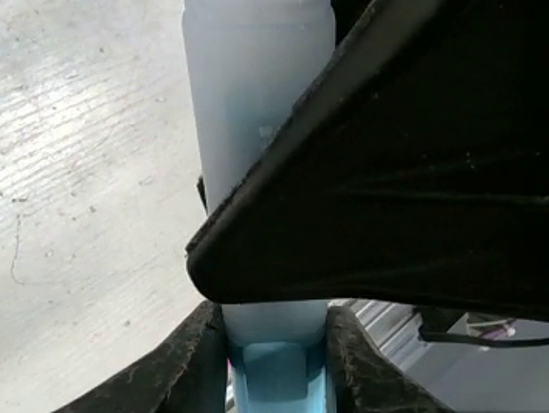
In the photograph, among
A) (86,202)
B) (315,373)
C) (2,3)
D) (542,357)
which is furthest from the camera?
(542,357)

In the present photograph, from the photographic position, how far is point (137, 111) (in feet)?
0.961

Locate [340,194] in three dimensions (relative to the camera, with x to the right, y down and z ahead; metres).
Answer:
(0.010, -0.002, 0.095)

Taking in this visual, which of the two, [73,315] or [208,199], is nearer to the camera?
[208,199]

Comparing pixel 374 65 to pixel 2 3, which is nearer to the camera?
pixel 374 65

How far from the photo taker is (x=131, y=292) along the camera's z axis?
31.5 cm

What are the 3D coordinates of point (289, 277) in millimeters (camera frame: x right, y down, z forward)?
(3, 13, 108)

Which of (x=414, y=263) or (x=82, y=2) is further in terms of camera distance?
(x=82, y=2)

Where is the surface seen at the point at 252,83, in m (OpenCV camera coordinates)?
(-0.003, -0.019, 0.096)

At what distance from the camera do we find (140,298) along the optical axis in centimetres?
31.9

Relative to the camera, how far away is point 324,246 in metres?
0.103

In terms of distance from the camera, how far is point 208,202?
0.372ft

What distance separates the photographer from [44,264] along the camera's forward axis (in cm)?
28.3

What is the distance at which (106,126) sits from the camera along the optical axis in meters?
0.285

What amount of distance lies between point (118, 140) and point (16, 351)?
110 mm

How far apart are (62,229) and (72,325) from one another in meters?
0.050

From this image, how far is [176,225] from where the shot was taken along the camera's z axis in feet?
1.055

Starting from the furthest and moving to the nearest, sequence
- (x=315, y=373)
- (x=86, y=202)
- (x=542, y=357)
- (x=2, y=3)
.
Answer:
(x=542, y=357) → (x=86, y=202) → (x=2, y=3) → (x=315, y=373)

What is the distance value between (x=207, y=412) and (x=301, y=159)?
0.162 ft

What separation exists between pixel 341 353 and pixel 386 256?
19 mm

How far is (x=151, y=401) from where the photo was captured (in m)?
0.086

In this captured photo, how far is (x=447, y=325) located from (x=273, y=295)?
16.86 inches
